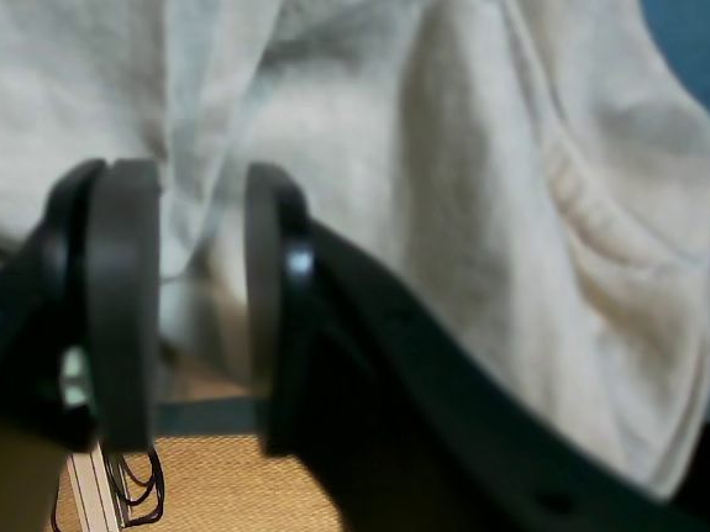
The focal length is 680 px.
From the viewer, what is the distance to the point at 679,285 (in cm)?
13.1

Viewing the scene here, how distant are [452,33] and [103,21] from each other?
6.1 cm

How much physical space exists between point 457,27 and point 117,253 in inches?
2.79

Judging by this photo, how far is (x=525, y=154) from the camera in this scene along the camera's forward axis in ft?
0.385

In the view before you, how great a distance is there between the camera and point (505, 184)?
11.6 cm

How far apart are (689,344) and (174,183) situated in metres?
0.093

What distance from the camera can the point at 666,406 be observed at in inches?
5.10

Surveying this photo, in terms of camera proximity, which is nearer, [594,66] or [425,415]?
[425,415]

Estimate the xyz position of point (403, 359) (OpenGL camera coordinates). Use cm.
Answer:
(0.5, -1.0, -7.7)

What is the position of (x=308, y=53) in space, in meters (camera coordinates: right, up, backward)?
(-0.009, 0.039, -0.123)

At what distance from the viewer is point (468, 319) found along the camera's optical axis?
0.116 metres

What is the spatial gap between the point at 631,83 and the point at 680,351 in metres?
0.047

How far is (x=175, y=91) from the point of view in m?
0.118

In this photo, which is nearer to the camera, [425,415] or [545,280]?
[425,415]

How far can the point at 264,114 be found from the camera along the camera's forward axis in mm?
125

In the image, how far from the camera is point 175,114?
0.119 meters

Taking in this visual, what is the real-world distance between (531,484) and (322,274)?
0.130 feet

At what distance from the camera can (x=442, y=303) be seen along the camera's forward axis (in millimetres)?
120

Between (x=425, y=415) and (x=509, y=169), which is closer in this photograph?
(x=425, y=415)

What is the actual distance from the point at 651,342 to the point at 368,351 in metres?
0.071

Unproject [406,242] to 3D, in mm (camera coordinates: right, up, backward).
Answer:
(8, 4, -126)
